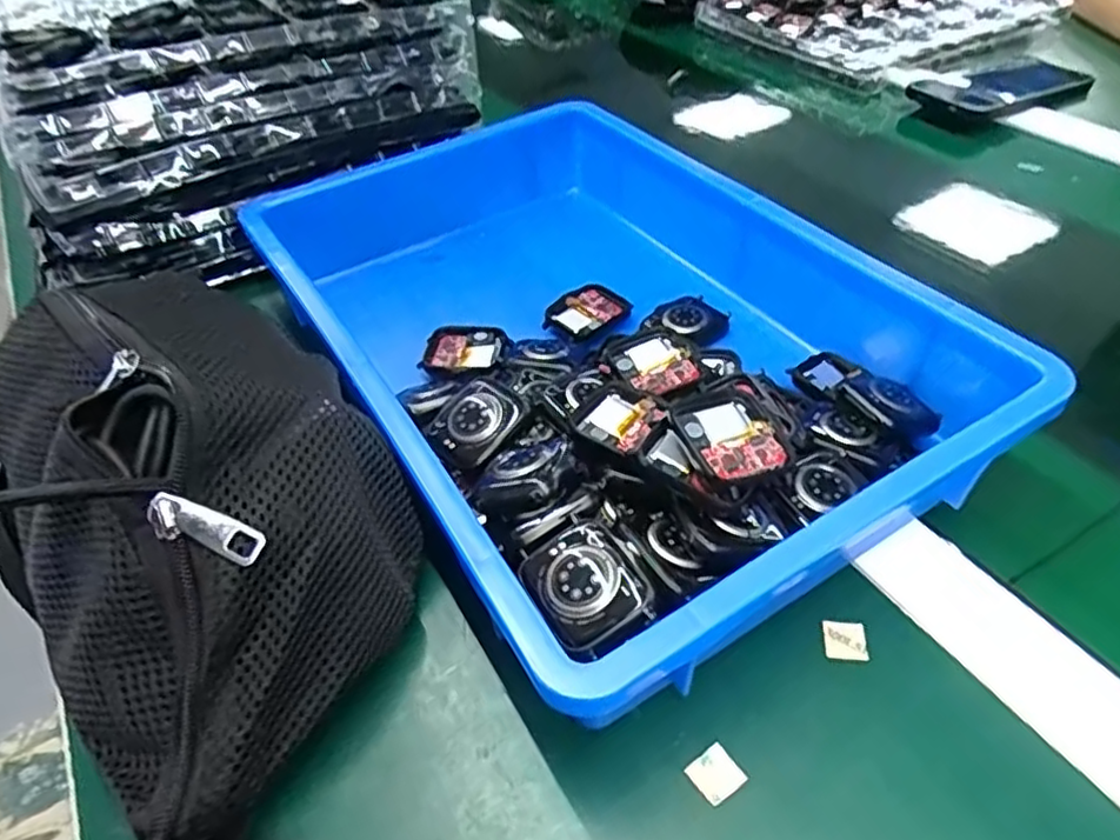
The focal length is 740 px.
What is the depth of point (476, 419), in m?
0.316
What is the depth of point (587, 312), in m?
0.422
